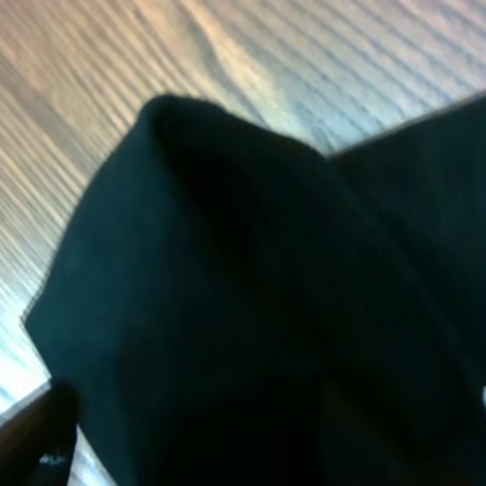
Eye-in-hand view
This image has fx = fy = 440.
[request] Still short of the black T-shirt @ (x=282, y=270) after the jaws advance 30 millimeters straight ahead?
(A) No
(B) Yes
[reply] B
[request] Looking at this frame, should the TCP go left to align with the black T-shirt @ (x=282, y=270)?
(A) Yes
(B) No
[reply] B
